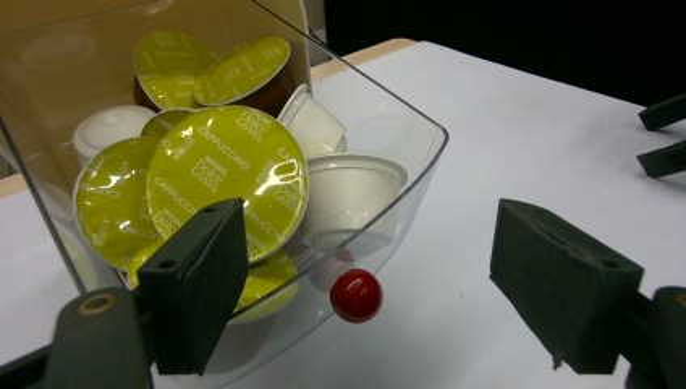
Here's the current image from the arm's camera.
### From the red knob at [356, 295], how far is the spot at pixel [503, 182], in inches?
10.3 in

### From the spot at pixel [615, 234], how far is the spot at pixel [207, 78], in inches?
12.1 in

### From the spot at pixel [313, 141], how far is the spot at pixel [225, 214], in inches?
2.8 in

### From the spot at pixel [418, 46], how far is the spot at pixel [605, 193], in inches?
16.0 in

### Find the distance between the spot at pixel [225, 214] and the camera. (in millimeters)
83 mm

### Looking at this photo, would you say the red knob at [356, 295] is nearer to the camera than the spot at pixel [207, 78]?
Yep

